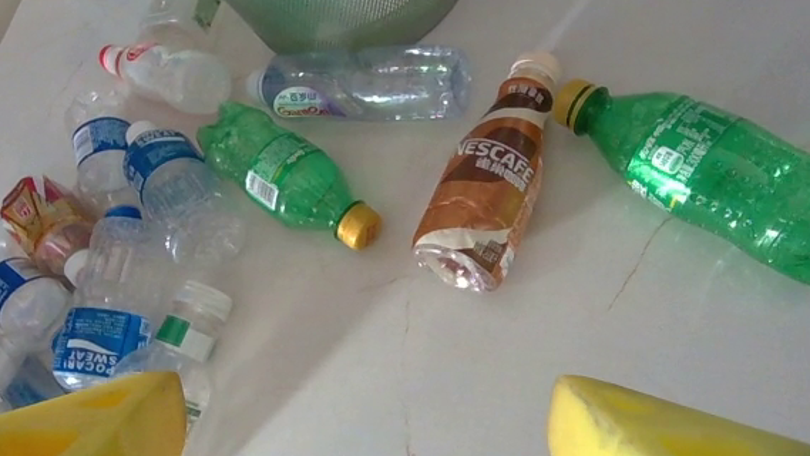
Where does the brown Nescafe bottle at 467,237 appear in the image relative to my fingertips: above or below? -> above
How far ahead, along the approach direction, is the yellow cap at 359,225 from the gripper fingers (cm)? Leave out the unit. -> 25.6
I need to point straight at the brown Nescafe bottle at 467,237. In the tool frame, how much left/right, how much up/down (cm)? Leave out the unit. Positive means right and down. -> 5.6, 8.3
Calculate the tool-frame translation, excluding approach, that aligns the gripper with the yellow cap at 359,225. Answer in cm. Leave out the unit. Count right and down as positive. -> -0.4, 11.0
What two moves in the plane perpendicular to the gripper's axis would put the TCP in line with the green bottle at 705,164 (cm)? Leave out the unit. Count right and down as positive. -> 16.7, 3.4
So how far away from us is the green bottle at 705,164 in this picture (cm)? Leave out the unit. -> 27.2
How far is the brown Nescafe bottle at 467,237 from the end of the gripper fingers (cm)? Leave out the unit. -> 22.0
